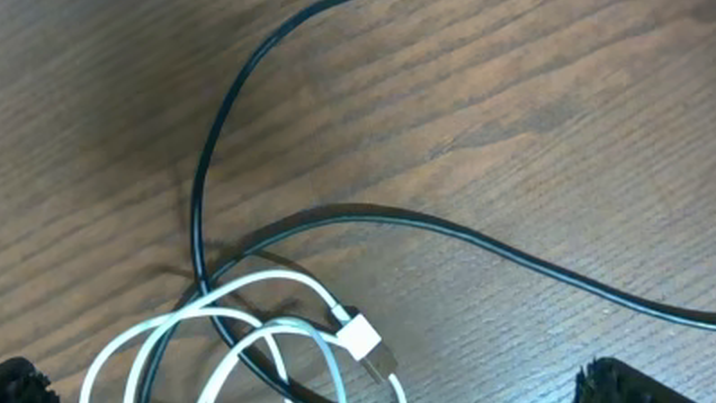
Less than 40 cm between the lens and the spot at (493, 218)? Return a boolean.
true

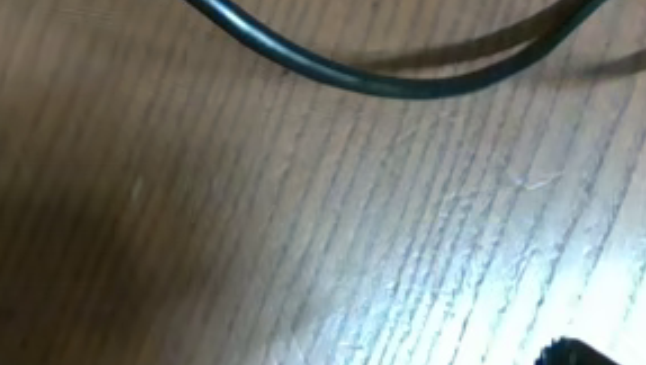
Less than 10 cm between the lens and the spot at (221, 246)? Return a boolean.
false

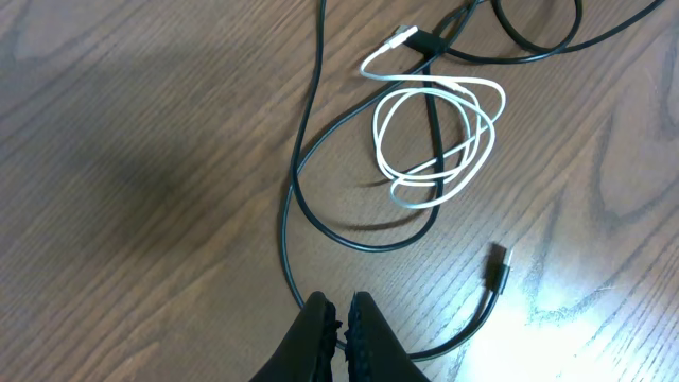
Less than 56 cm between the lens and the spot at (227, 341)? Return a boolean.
true

